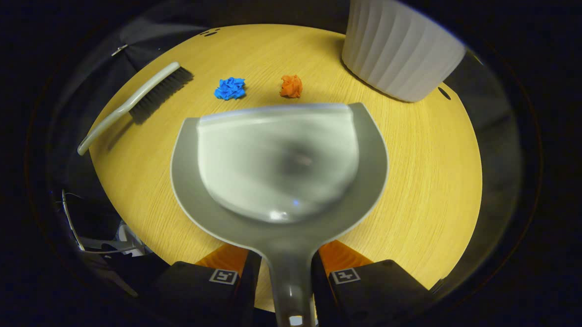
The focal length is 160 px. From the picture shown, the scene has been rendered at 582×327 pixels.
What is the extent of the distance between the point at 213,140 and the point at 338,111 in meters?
0.150

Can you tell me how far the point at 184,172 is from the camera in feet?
0.439

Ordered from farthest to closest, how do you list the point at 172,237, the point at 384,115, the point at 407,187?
the point at 384,115, the point at 407,187, the point at 172,237

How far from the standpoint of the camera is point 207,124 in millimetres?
164

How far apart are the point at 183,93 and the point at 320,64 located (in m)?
0.244

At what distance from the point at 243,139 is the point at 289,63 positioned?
18.4cm

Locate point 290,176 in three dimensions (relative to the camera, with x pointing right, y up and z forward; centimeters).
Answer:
(-0.1, -1.5, 15.8)

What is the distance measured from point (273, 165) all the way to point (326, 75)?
0.617ft

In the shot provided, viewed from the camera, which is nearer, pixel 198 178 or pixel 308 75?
pixel 198 178

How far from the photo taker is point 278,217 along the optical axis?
0.478 feet

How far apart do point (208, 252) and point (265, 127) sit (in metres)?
0.171

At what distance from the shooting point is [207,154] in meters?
0.160

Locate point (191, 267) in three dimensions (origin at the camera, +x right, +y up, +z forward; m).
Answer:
(-0.058, -0.070, 0.059)

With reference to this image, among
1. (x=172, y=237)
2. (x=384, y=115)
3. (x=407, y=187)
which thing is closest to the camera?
(x=172, y=237)

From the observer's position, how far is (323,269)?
7.9cm

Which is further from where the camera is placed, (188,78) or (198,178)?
(188,78)

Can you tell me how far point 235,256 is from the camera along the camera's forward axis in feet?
0.304

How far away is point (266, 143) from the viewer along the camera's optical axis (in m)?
0.166

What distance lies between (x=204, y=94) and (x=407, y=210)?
1.103ft

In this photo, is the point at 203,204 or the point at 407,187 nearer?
the point at 203,204

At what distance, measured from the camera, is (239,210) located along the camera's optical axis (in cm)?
14.6

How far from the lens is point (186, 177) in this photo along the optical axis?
0.441 ft

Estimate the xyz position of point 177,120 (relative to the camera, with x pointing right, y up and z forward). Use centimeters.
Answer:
(-16.3, 7.2, 17.9)
